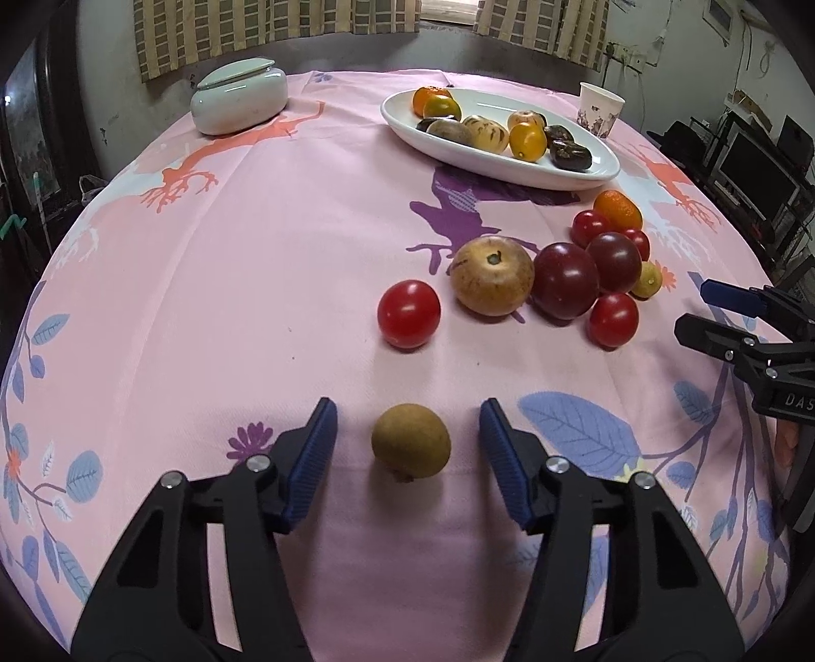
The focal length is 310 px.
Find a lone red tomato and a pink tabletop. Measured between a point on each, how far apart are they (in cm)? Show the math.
Lone red tomato: at (409, 313), depth: about 12.7 cm
Pink tabletop: at (255, 285), depth: about 15.7 cm
Gap across the image: about 8.6 cm
Depth gap = 15.7 - 12.7 = 3.0 cm
Total distance = sqrt(gap across the image^2 + depth gap^2) = sqrt(8.6^2 + 3.0^2) = 9.1 cm
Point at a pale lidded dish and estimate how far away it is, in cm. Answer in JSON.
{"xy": [238, 95], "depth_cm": 25.8}
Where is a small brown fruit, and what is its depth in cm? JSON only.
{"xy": [410, 441], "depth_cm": 9.8}
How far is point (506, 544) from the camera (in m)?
0.09
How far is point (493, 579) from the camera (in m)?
0.08
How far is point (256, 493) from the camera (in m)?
0.06
